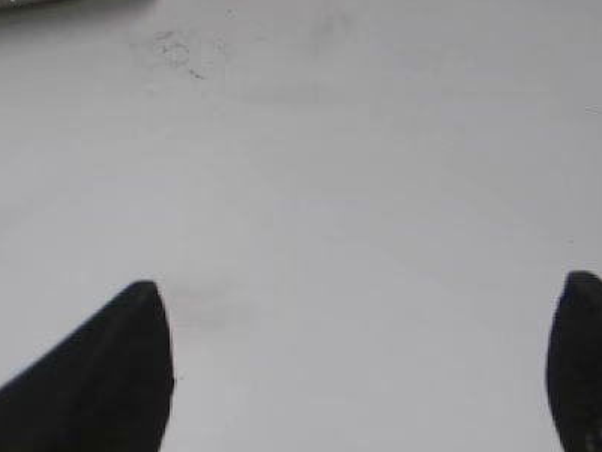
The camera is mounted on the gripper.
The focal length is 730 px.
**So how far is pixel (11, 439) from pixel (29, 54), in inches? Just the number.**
16.7

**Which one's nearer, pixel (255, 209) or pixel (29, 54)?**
pixel (255, 209)

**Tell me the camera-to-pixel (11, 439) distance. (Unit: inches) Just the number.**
3.2

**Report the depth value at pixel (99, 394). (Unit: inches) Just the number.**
3.7

